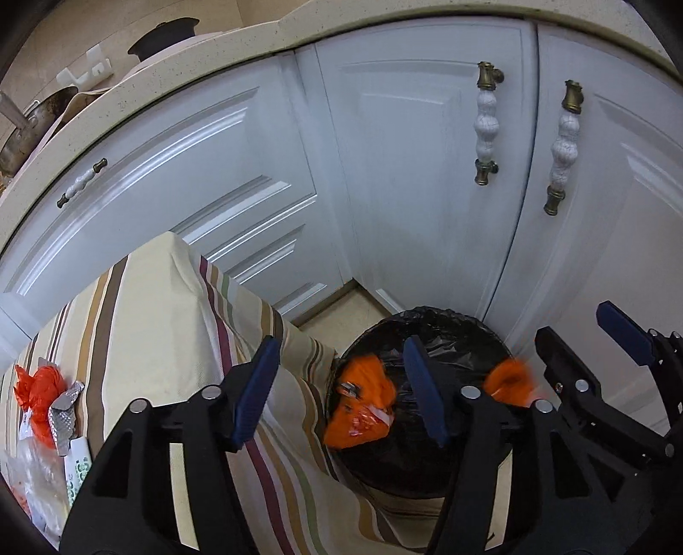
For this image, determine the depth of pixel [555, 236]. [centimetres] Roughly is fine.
20 centimeters

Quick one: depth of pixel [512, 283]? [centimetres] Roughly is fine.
28 centimeters

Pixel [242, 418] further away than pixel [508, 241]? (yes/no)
no

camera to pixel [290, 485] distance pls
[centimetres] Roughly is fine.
13 centimeters

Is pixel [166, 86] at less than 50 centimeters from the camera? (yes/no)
yes

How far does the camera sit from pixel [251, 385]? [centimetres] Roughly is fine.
8 centimeters

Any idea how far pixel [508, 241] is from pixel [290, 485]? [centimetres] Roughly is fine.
31 centimeters

